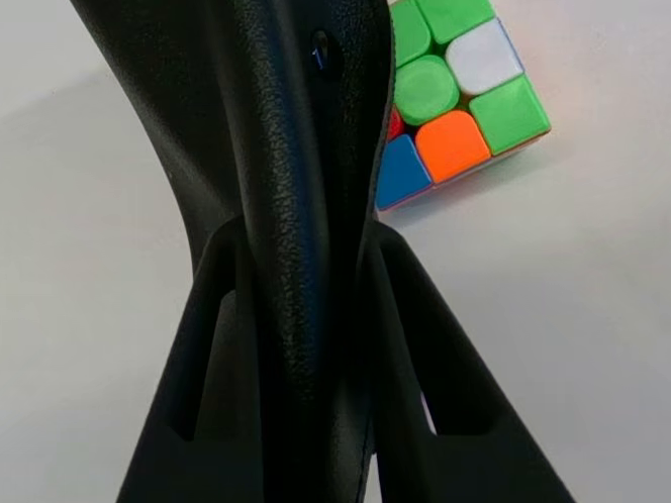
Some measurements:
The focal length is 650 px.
distance from camera to the point at (564,279) (cm): 25
the point at (660,306) distance to camera (cm): 24
the point at (45,131) depth from viewpoint (cm): 28
the point at (628,280) vs the point at (296,334) nearer camera: point at (296,334)
the point at (575,89) z distance from camera (cm): 25
the point at (63,196) depth (cm): 28
